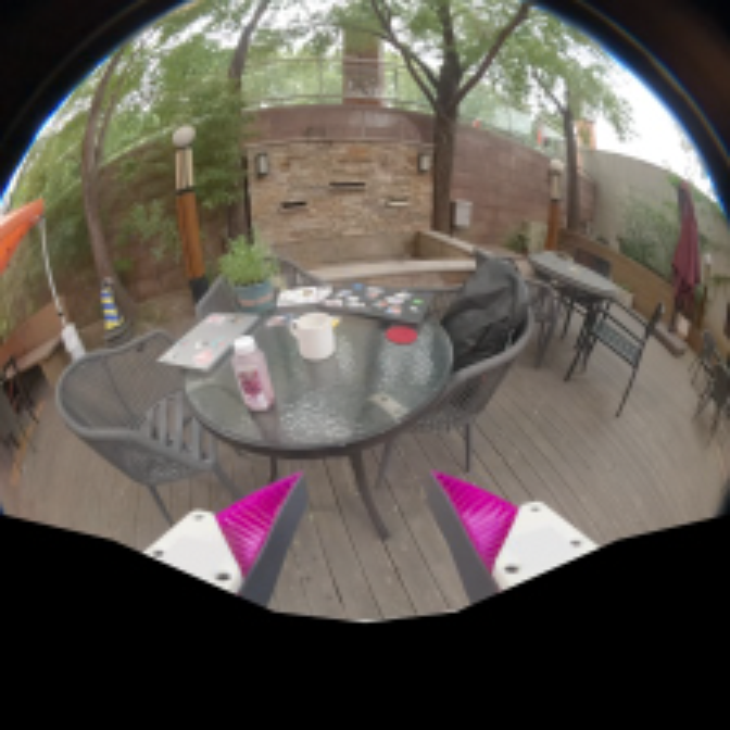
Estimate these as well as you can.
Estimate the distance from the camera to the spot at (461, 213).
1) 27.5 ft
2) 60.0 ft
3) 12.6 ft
3
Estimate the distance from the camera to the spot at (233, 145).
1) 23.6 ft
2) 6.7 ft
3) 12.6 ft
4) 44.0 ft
2
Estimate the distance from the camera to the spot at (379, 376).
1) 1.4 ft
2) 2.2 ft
2
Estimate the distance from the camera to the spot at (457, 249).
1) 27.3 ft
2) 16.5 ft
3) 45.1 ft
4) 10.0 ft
4
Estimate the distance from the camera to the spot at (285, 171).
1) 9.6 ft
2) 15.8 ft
1
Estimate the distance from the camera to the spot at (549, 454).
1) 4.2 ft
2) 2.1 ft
1
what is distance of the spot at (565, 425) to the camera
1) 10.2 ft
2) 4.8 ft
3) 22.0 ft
2
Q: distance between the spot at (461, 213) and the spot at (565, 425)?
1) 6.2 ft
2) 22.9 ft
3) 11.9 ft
3
